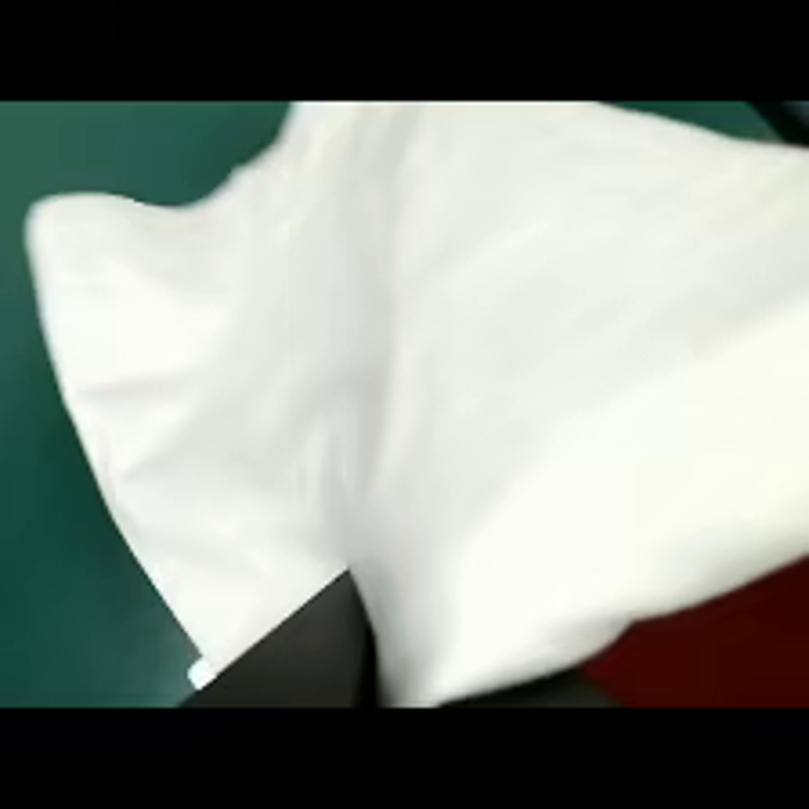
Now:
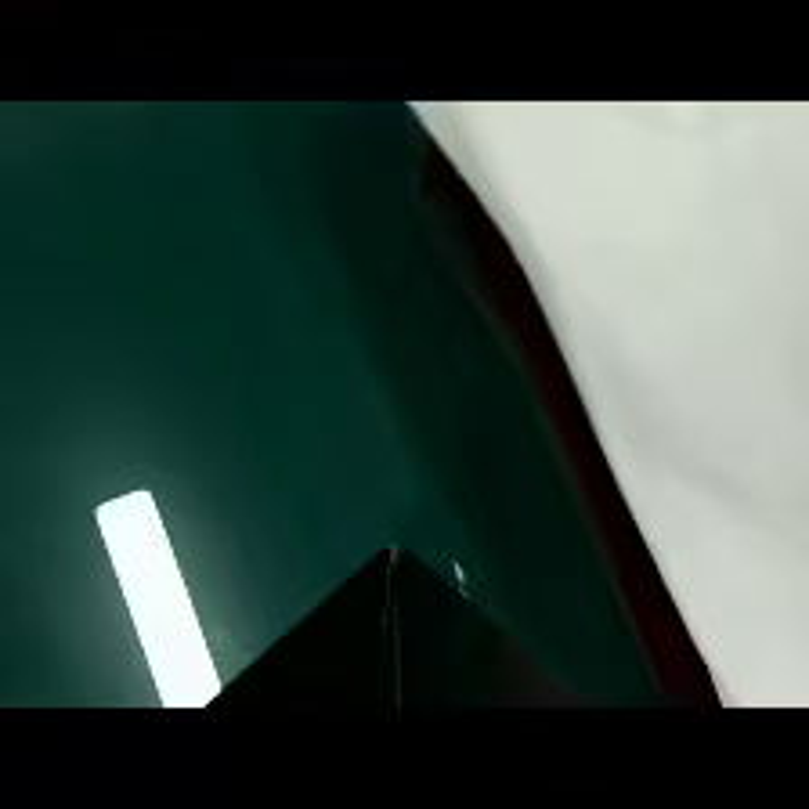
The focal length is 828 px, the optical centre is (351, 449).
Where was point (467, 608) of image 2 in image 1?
on the gripper
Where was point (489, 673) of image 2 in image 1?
on the gripper
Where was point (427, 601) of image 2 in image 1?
on the gripper
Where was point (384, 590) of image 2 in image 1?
on the gripper
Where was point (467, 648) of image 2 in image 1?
on the gripper
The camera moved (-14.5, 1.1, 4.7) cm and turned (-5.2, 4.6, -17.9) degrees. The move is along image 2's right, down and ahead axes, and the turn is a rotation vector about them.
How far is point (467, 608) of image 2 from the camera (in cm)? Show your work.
In image 1: it moves with the camera, so can't triangulate
Estimated depth ≈ 13.9 cm
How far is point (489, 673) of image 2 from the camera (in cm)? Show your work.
In image 1: it moves with the camera, so can't triangulate
Estimated depth ≈ 11.3 cm
